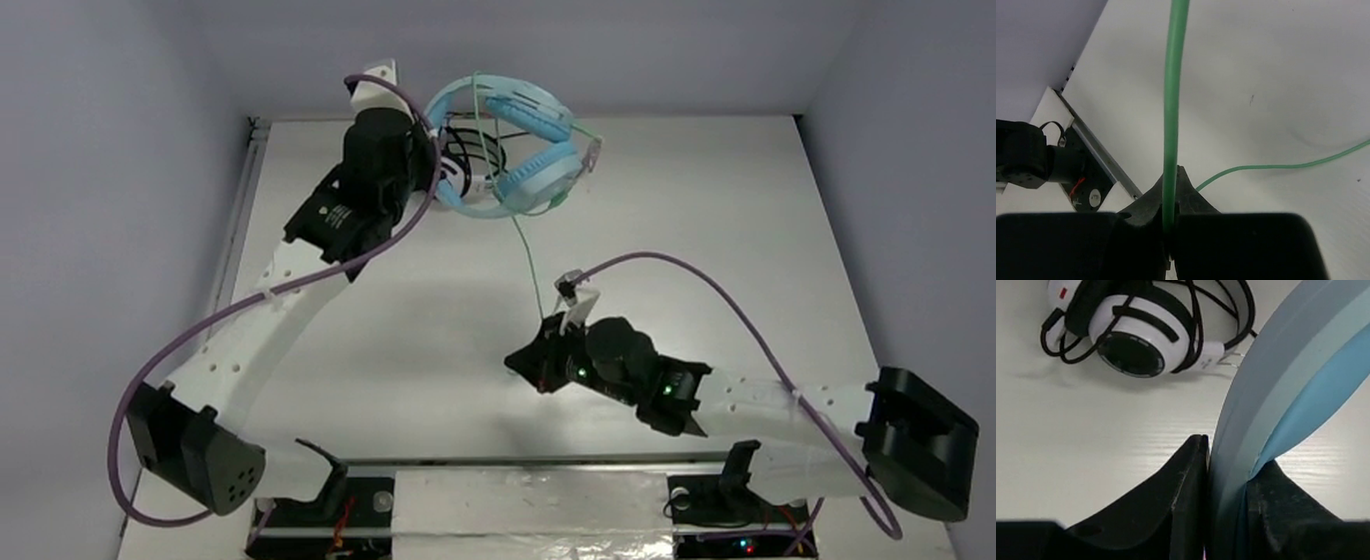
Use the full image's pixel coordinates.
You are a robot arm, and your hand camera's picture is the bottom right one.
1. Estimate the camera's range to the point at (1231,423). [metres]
0.106 meters.
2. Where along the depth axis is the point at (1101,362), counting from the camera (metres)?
0.476 meters.
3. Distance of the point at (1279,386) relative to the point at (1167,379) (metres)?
0.391 meters.
